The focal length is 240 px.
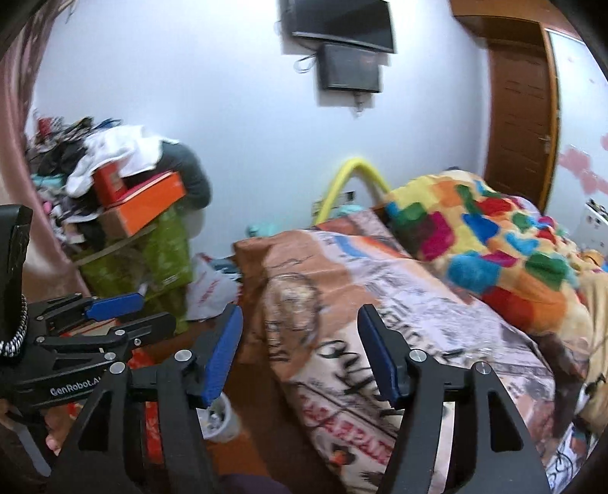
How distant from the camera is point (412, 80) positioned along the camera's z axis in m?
1.28

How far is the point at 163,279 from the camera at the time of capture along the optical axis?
0.73 metres

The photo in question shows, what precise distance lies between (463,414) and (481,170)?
10.273 ft

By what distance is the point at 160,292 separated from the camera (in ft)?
2.47

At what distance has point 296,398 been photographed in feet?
1.32

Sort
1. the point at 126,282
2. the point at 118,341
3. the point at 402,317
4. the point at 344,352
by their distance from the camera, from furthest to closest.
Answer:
the point at 126,282 > the point at 402,317 > the point at 344,352 > the point at 118,341

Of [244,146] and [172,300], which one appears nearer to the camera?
[172,300]

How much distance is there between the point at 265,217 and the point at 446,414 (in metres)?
1.26

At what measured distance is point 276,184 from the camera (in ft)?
4.17

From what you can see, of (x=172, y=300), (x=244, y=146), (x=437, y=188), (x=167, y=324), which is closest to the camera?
(x=167, y=324)

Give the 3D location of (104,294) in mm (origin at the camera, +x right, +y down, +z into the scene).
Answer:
(-731, 172, 626)

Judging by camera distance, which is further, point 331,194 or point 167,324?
point 331,194

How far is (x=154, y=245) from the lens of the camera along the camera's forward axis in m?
0.67

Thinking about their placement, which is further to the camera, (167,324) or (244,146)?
(244,146)

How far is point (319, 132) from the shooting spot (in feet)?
4.04

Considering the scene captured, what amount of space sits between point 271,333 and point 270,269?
14.9 cm

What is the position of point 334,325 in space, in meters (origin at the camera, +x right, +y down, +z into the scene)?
(0.062, 0.156, 0.448)

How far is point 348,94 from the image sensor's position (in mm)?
1177

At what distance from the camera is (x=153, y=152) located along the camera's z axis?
62.0cm

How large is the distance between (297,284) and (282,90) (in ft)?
3.37

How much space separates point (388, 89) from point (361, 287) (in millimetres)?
1426

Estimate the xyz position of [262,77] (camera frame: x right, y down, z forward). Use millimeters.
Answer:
(-200, -847, 946)

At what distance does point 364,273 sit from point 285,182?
0.88 m
